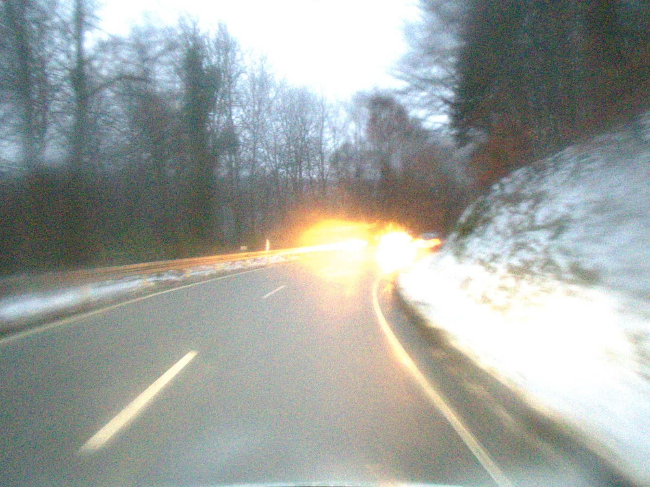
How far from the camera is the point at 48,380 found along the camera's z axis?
682 cm

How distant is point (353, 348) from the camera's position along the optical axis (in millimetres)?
9389

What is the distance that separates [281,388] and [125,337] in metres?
3.87

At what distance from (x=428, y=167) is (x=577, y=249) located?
67.4 meters

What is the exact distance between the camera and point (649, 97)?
11.8 metres

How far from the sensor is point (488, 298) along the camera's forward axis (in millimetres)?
13907

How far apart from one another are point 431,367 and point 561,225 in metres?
5.00

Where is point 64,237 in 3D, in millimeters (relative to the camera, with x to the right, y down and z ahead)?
(-8945, -192, 22341)

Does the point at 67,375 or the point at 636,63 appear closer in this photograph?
the point at 67,375

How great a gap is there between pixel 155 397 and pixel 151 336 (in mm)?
3597

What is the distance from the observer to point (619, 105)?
37.4ft

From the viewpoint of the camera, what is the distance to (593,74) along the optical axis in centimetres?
1152

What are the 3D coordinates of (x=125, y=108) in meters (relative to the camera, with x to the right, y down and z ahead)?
(-6.60, -4.25, 21.60)

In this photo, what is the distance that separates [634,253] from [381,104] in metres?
25.4

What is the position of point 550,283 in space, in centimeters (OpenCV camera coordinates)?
(374, 63, 1096)

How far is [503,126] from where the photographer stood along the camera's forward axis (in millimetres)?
21433

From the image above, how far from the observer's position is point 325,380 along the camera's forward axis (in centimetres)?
721

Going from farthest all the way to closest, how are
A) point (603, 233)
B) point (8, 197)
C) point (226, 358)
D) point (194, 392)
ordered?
point (8, 197), point (603, 233), point (226, 358), point (194, 392)

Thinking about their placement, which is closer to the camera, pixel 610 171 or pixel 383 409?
pixel 383 409

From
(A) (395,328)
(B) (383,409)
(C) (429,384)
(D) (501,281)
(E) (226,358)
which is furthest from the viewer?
(D) (501,281)

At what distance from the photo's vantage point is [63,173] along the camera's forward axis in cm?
2268

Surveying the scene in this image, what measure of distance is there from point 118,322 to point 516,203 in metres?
10.8

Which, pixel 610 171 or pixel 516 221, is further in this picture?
pixel 516 221
